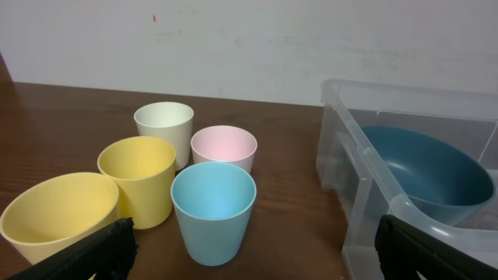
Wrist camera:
To the gripper's fingertips, which is closer: the container located at [452, 115] or the blue cup located at [213, 187]?
the blue cup

So in this frame, is the gripper off to the right or the left of the yellow cup located at [135, 160]?
right

which way do i move the gripper sideways to get away from the pink cup located at [222, 143]?
right

Is advancing the gripper 51 cm enough to take its fingertips past the pink cup located at [222, 143]?
yep

On the screen, to get to the pink cup located at [222, 143], which vertical direction does the blue cup located at [213, 187] need to take?
up

